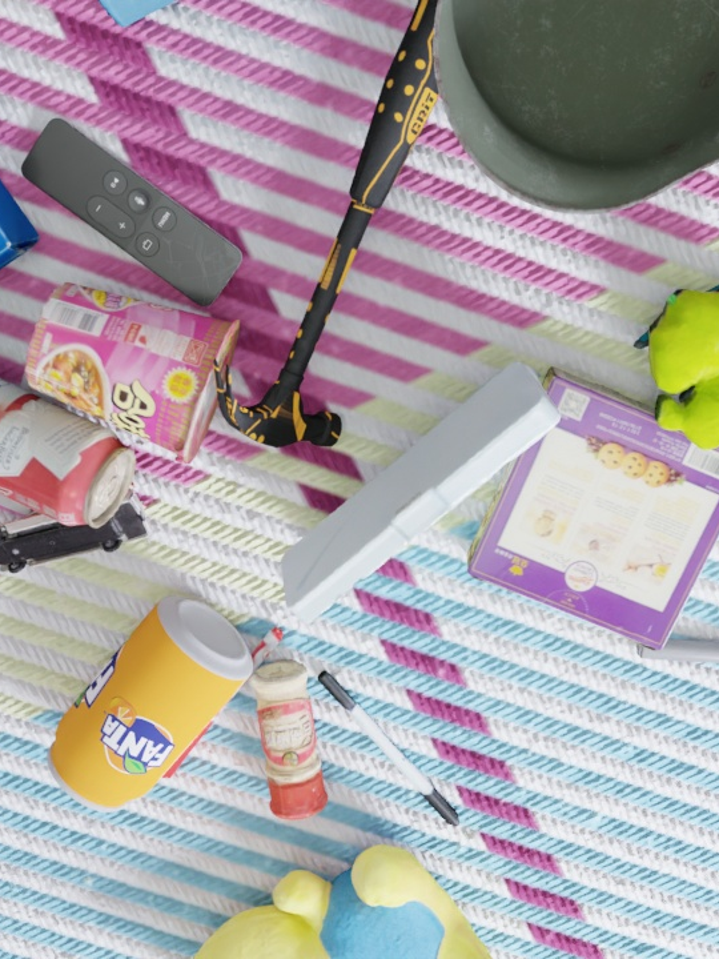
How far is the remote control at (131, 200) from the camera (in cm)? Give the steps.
Edge pixels: (35, 142), (228, 283)
True size across the line of sight ≈ 15.3 cm
Size in pixels = sqrt((228 - 35)^2 + (283 - 142)^2) = 239 px
Focal length ≈ 1220 px
Depth = focal length * true size / size in pixels = 1220 * 15.3 / 239 = 78.1 cm
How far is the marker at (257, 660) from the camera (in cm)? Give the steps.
Edge pixels: (283, 627), (163, 774)
True size across the line of sight ≈ 13.4 cm
Size in pixels = sqrt((283 - 163)^2 + (774 - 627)^2) = 190 px
Depth = focal length * true size / size in pixels = 1220 * 13.4 / 190 = 86.0 cm
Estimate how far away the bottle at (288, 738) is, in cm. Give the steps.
Edge pixels: (276, 658), (302, 818)
True size across the line of sight ≈ 11.4 cm
Size in pixels = sqrt((302 - 276)^2 + (818 - 658)^2) = 162 px
Depth = focal length * true size / size in pixels = 1220 * 11.4 / 162 = 85.9 cm
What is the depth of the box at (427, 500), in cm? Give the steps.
Edge pixels: (284, 601), (544, 387)
True size across the line of sight ≈ 20.8 cm
Size in pixels = sqrt((544 - 284)^2 + (601 - 387)^2) = 337 px
Depth = focal length * true size / size in pixels = 1220 * 20.8 / 337 = 75.3 cm
